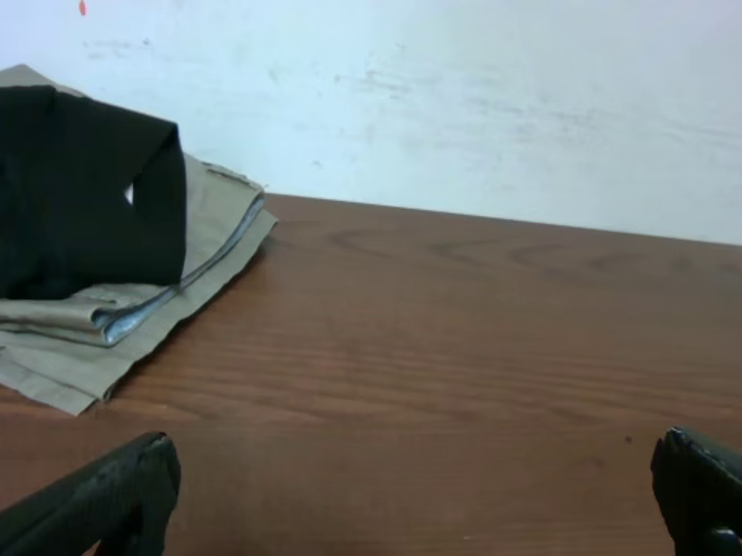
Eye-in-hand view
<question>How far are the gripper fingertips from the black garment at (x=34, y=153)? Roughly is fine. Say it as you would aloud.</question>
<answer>Thirty-seven centimetres.</answer>
